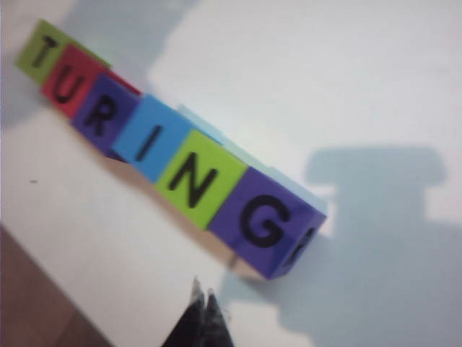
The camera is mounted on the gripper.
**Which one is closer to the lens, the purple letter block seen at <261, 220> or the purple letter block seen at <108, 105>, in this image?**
The purple letter block seen at <261, 220>

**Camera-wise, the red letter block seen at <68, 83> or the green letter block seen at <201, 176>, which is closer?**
The green letter block

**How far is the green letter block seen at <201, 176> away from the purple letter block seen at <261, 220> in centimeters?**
5.1 cm

